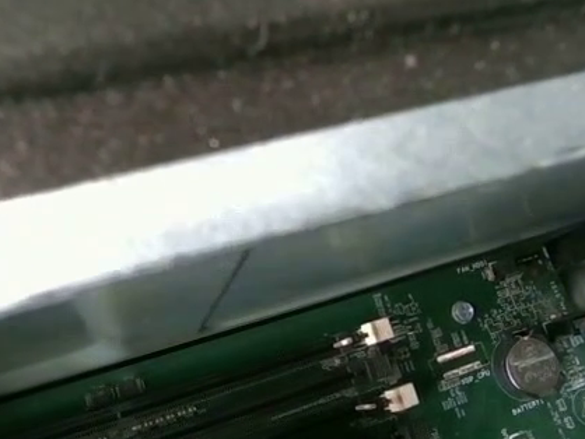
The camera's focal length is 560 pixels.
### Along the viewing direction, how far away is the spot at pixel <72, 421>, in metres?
0.153 metres

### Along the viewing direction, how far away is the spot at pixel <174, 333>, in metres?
0.148 metres

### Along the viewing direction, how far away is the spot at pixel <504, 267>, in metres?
0.207 metres

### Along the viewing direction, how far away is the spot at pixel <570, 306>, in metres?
0.209 metres

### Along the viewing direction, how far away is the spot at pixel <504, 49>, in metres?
0.036 metres

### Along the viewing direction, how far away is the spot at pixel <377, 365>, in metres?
0.174 metres

